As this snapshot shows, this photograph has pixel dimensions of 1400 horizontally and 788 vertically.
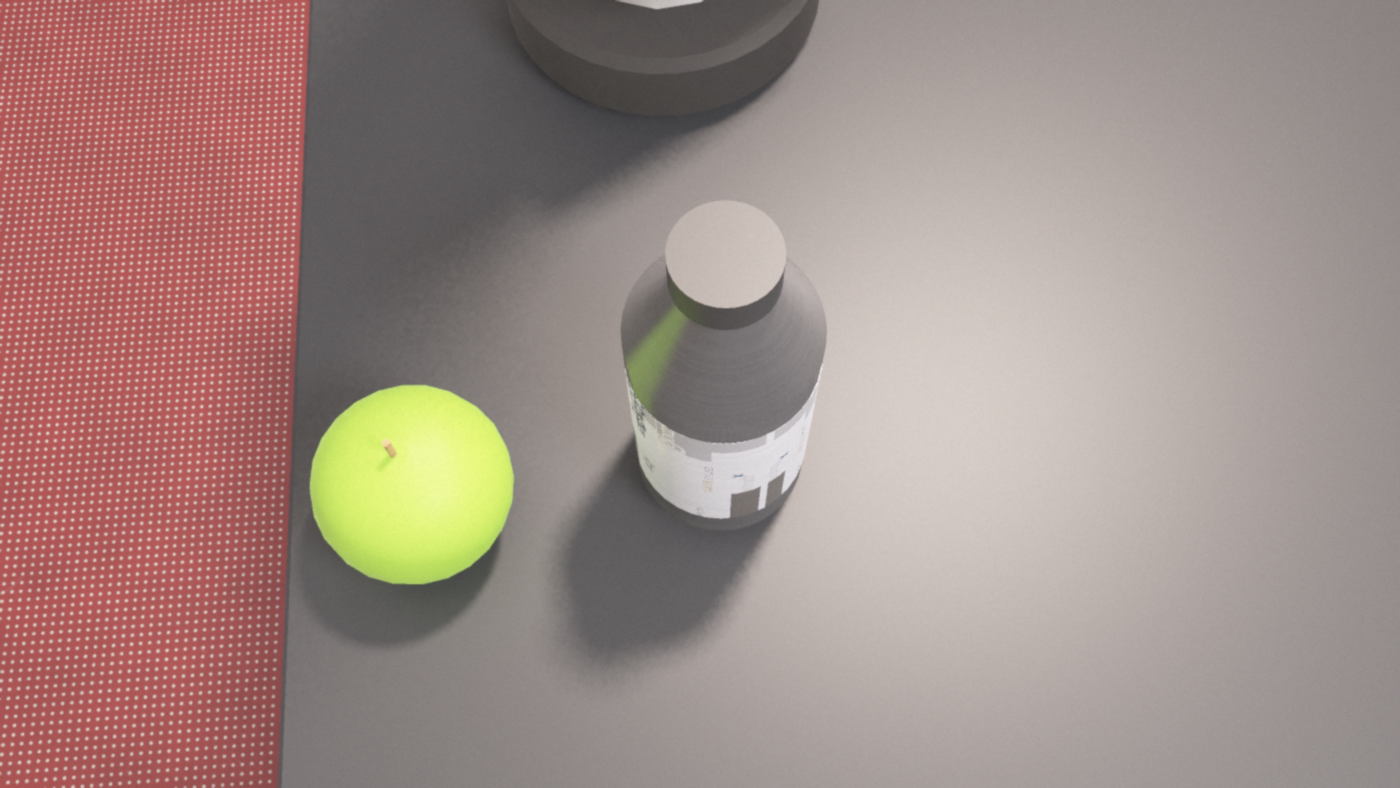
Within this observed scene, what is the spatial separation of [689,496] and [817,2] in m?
0.214

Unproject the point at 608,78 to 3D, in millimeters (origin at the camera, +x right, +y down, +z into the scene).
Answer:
(-34, -117, 498)

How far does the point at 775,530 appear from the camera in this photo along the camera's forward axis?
458 mm

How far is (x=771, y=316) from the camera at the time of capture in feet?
1.138

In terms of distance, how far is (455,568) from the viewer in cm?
42.4

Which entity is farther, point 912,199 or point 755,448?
point 912,199

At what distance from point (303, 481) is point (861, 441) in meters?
0.194

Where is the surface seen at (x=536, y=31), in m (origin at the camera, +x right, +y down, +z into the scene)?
(-0.061, -0.135, 0.500)

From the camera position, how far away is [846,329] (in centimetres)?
48.6

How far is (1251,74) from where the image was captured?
1.725ft

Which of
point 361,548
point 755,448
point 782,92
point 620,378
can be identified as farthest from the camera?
point 782,92

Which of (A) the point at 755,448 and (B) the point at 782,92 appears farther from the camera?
(B) the point at 782,92

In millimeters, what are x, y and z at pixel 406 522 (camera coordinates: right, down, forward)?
(-88, 39, 404)

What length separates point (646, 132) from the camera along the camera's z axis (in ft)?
1.697

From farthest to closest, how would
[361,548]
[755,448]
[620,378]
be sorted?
[620,378]
[361,548]
[755,448]

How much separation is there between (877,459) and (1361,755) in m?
0.180

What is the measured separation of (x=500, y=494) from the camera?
42.3cm

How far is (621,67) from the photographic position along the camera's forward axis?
0.491m

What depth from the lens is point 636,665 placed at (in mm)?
441

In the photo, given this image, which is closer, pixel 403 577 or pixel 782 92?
pixel 403 577

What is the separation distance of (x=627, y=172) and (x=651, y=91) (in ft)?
0.104

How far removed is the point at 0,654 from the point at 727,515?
1.054 metres

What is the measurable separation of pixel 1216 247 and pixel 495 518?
28.2 cm
